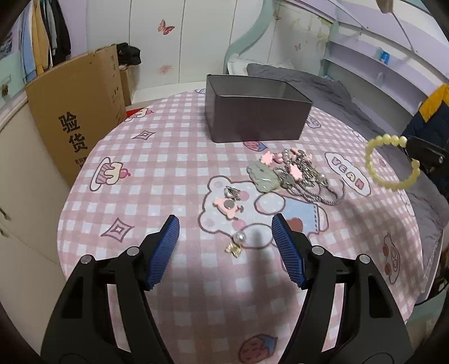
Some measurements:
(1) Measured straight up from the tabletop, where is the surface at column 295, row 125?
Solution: 1.1 in
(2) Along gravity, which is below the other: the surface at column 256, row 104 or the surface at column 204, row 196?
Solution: the surface at column 204, row 196
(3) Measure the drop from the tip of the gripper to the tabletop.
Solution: 0.8 in
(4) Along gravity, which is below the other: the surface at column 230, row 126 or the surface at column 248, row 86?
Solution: the surface at column 230, row 126
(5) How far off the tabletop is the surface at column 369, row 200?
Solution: 0.0 in
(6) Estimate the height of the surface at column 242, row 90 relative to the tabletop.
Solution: 1.6 in
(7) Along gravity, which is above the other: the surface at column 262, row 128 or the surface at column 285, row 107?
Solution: the surface at column 285, row 107
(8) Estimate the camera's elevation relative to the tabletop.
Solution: 5.5 in
